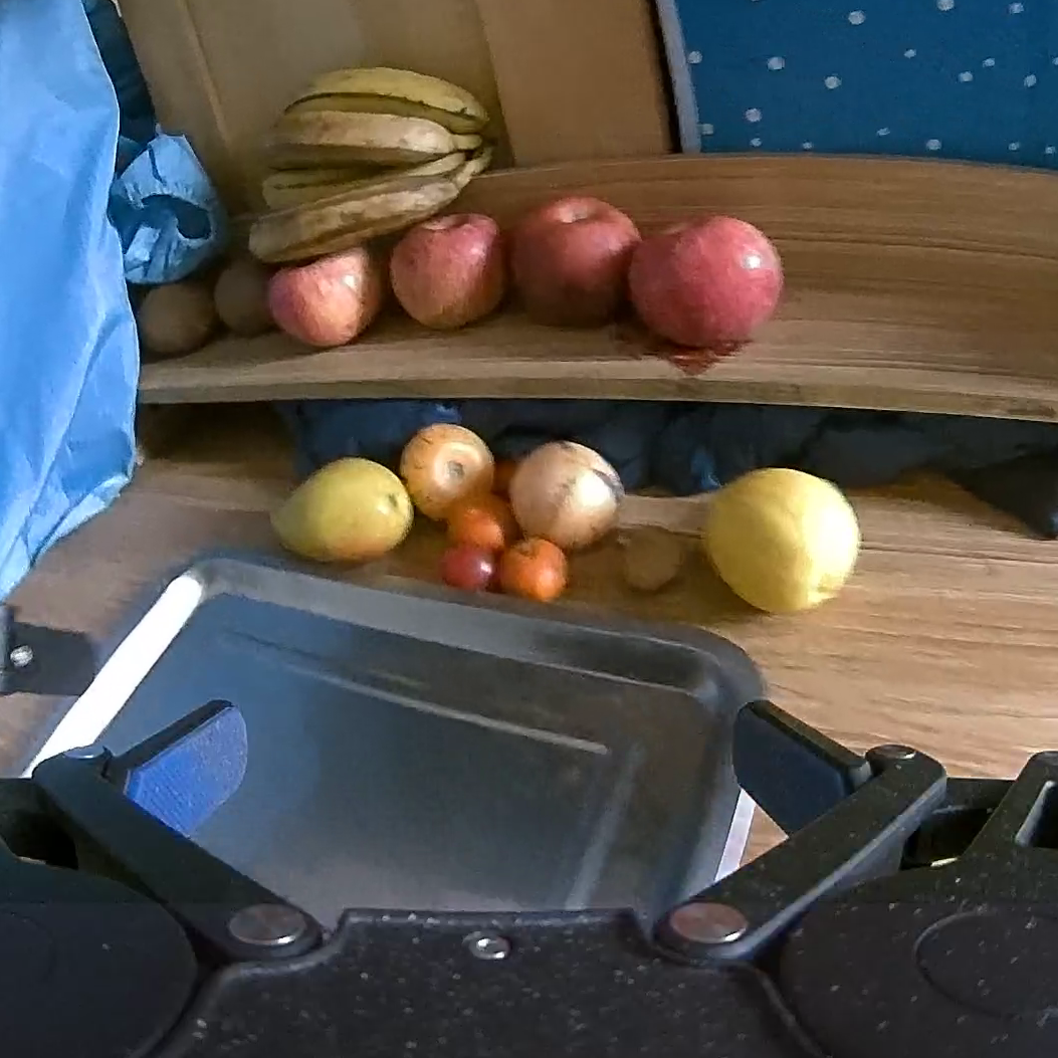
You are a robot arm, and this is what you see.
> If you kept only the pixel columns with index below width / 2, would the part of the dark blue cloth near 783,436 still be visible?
No.
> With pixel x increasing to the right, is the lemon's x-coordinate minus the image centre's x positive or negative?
Positive.
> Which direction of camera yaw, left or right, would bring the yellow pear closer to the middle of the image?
Left.
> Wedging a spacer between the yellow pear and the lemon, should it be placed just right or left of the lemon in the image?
Left.
